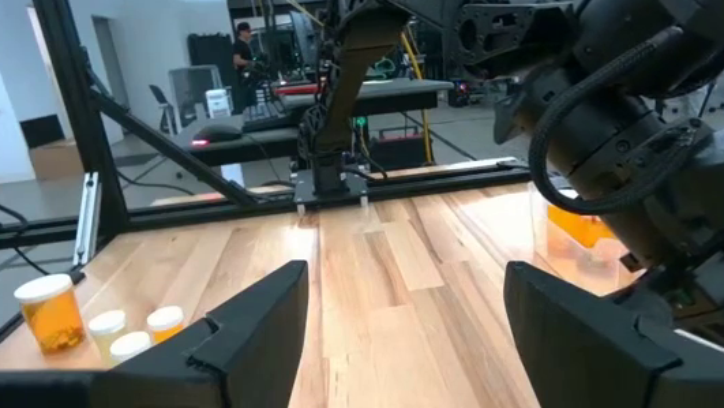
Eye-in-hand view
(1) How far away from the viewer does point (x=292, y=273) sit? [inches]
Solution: Looks like 3.7 in.
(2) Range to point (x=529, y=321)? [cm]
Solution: That's 9.2 cm.
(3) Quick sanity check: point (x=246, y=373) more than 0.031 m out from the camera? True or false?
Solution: true
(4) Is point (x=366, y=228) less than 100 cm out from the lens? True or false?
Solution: true
